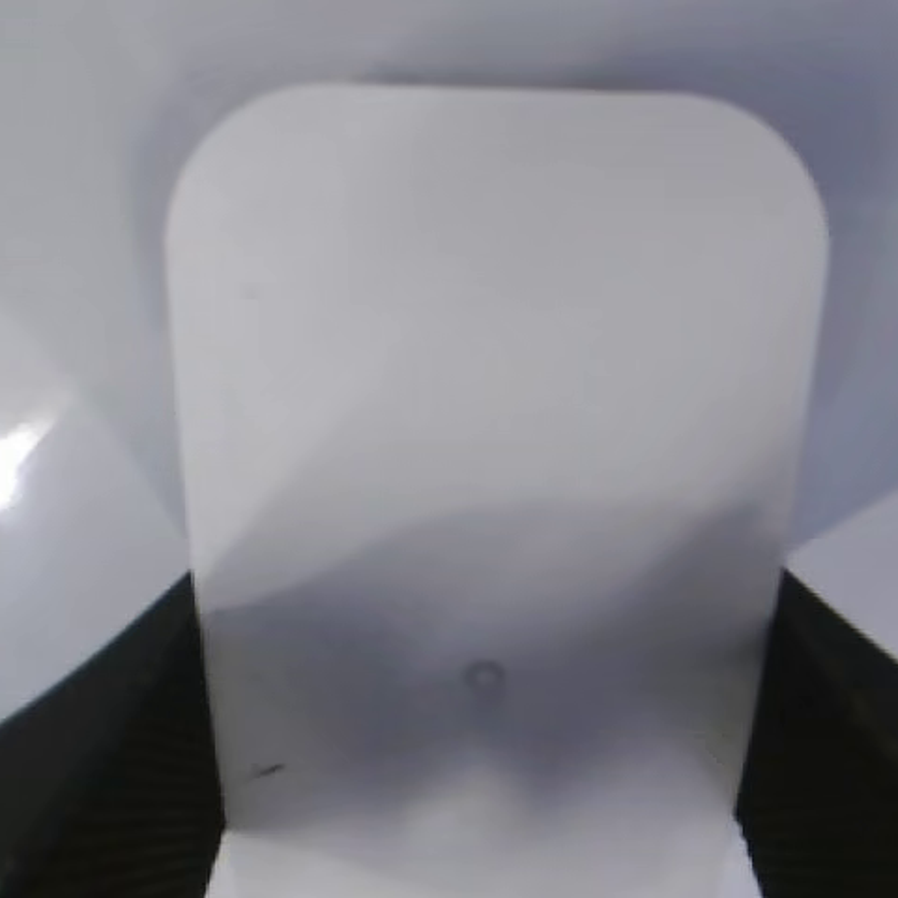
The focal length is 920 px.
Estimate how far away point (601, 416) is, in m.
0.09
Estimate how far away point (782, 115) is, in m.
0.12
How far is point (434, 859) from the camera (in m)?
0.11
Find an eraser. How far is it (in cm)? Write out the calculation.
Position in the image: (494, 468)
Opposite edges: (186, 491), (792, 491)
Span in pixels = 792 - 186 = 606 px
True span ≈ 6.0 cm
Depth = focal length · true span / span in pixels = 920 · 6.0 / 606 = 9.1 cm
